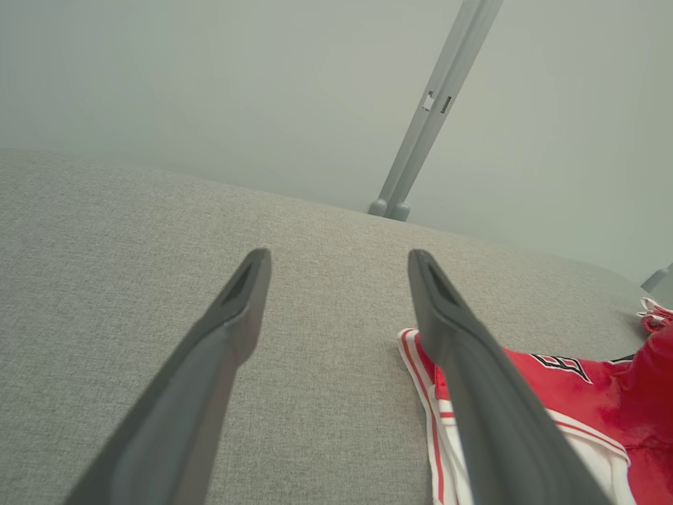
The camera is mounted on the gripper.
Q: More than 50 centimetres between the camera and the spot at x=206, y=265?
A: Nope.
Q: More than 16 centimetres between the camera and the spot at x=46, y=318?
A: Yep.
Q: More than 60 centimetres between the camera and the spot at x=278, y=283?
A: Nope.
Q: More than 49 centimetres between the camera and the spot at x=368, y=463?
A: Nope.
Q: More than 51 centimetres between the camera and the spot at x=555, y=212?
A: Yep.
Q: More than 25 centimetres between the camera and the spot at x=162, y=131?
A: Yep.
